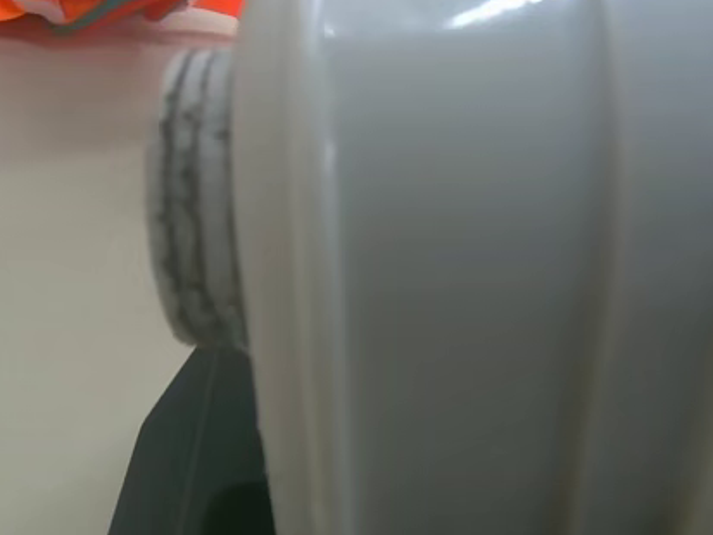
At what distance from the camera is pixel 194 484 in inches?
2.34

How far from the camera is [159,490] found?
0.196ft

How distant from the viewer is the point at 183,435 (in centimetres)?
6.3

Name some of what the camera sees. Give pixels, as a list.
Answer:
- box [515,242]

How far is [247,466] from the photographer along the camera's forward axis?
0.06 m
